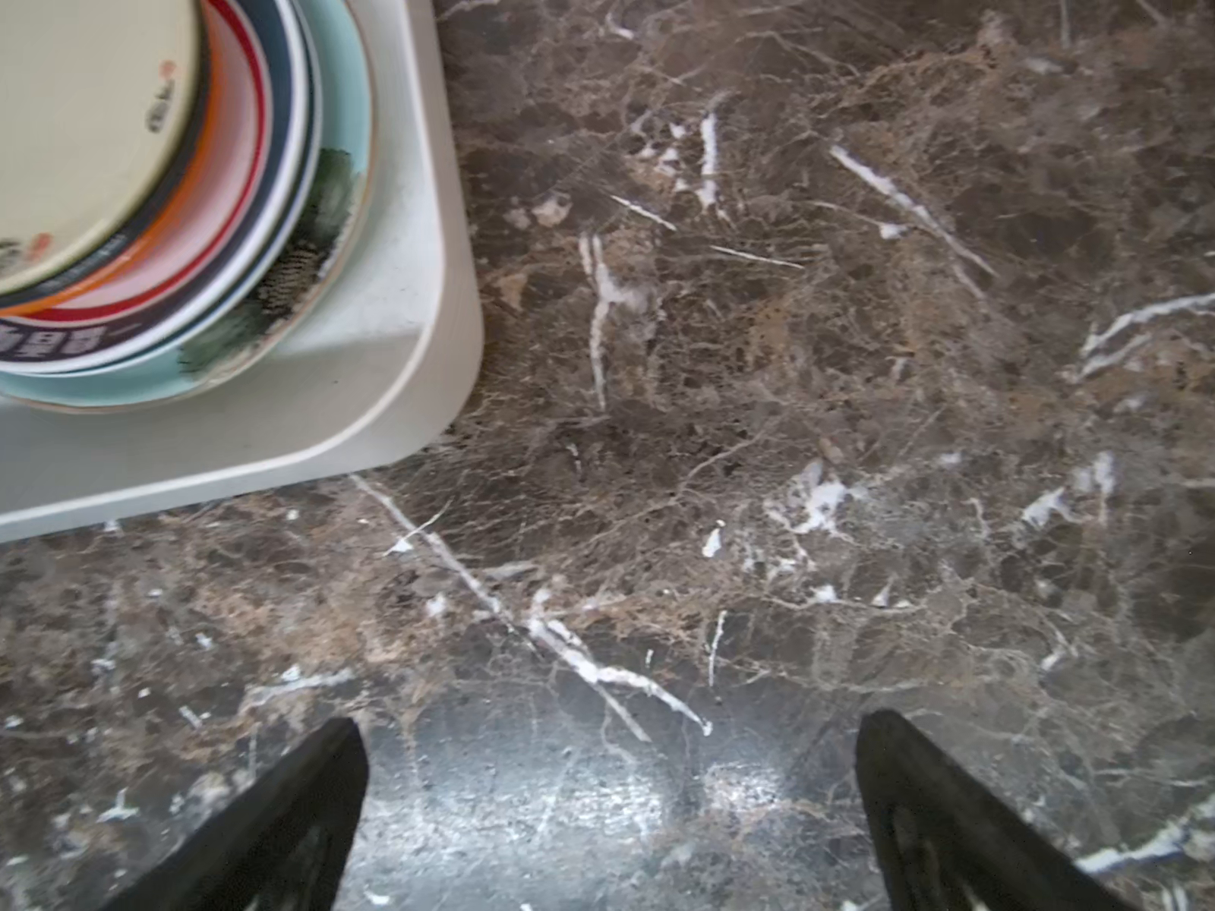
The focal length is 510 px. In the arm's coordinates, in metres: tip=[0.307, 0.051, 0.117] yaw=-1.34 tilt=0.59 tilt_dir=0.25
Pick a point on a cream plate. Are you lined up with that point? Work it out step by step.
Cream plate: pixel (27, 133)
Going straight down, the gripper lands at: (612, 622)
Offset right in the picture ≈ -0.202 m
Offset up in the picture ≈ 0.165 m
Picture right, in the arm's axes = (cos(yaw), sin(yaw)) = (cos(-1.34), sin(-1.34)) = (0.229, -0.973)
Picture up, in the arm's axes = (-sin(yaw), cos(yaw)) = (0.973, 0.229)
Move = offset right × picture right + offset up × picture up = -0.202 × (0.229, -0.973) + 0.165 × (0.973, 0.229) = (0.114, 0.234) m
Goal = tip + move = (0.307, 0.051) + (0.114, 0.234) = (0.421, 0.285) m
Distance to move = √(0.114² + 0.234²) = 0.260 m
Lined up (within 0.02 m)? 0.260 ≥ 0.02, so no
